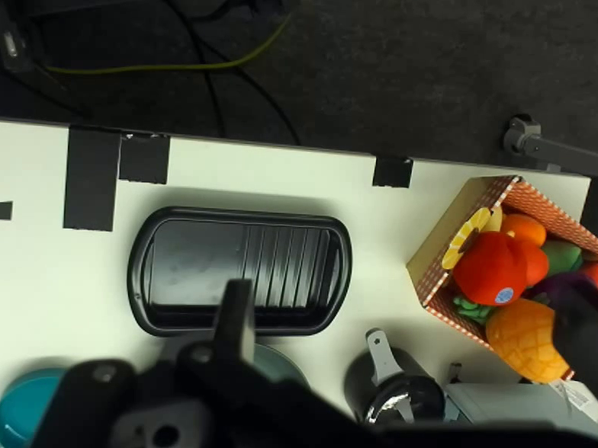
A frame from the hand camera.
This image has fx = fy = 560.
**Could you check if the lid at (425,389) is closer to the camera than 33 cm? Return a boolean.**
false

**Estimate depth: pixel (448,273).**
Its depth is about 66.6 cm.

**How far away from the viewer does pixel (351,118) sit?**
It's 140.6 cm away.

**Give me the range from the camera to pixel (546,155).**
Maybe 147.3 cm.

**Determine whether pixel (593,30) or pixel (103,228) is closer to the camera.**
Looks like pixel (103,228).

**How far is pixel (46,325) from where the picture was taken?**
Pixel (46,325) sits about 63.0 cm away.

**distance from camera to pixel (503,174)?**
Close to 70.4 cm.

